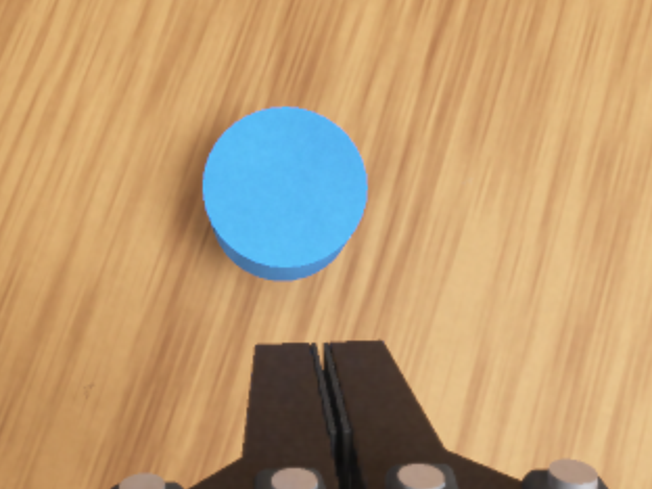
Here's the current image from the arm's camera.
* **depth reading for the cylinder seen at x=285, y=193:** 20.7 centimetres.
* **point-to-point distance pixel x=53, y=266–the cylinder seen at x=285, y=193:** 7.4 centimetres.
* **camera depth of pixel x=552, y=145:** 24.8 centimetres.
* **pixel x=607, y=124 camera range:** 25.0 centimetres.
